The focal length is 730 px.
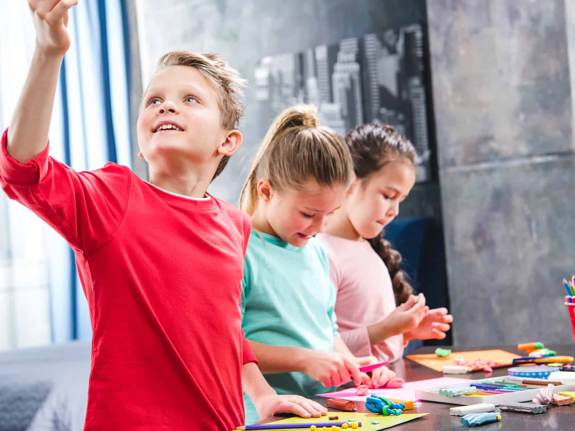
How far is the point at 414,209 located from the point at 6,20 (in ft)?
7.35

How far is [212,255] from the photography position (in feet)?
3.42

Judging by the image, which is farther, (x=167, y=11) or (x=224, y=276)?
(x=167, y=11)

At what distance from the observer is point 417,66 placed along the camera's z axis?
2.92m

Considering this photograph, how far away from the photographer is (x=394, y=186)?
1.77m

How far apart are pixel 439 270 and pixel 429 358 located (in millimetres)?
1373

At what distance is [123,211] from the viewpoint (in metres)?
0.96

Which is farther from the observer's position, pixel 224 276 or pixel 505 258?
pixel 505 258

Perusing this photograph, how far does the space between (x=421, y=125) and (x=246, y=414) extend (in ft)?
6.39

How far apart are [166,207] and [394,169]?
0.88m

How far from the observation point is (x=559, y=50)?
7.49 feet

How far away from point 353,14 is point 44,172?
8.57 feet

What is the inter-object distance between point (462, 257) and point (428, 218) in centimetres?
32

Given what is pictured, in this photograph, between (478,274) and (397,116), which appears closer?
(478,274)

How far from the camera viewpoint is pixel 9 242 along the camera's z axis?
3644mm

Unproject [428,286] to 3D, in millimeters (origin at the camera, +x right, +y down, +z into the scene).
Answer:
(528, 267, 2745)

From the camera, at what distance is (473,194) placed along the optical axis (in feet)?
8.31

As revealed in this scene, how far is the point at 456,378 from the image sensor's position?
1161 mm

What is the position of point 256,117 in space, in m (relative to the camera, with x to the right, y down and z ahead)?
(-0.15, -0.48, 3.57)

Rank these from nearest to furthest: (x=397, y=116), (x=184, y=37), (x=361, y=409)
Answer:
(x=361, y=409), (x=397, y=116), (x=184, y=37)

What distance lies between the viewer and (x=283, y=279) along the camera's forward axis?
1.27 metres

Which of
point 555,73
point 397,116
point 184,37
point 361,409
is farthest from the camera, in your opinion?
point 184,37

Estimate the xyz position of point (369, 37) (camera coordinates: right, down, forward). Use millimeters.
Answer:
(349, -762, 3106)
